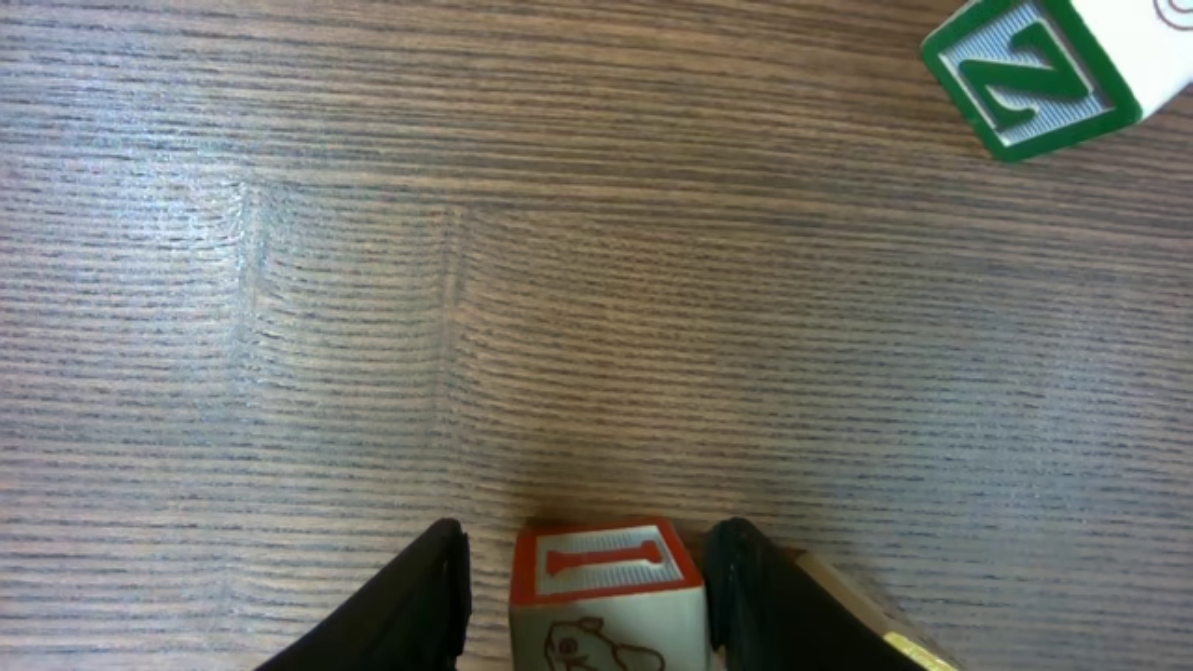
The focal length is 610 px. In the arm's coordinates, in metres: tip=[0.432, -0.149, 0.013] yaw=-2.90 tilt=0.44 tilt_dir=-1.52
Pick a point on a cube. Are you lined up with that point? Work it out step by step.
Cube: pixel (606, 588)
Spot straight below the gripper: (592, 545)
Gap right in the picture ≈ 0.002 m
Gap up in the picture ≈ -0.005 m
Picture right, in the arm's axes = (cos(yaw), sin(yaw)) = (cos(-2.90), sin(-2.90)) = (-0.971, -0.239)
Picture up, in the arm's axes = (-sin(yaw), cos(yaw)) = (0.239, -0.971)
Move = gap right · picture right + gap up · picture up = 0.002 · (-0.971, -0.239) + (-0.005) · (0.239, -0.971) = (-0.003, 0.004) m
Goal = tip + move = (0.432, -0.149) + (-0.003, 0.004) = (0.429, -0.145) m
Length of the move = √((-0.003)² + 0.004²) = 0.005 m
Lined up (within 0.02 m)? 0.005 < 0.02, so yes
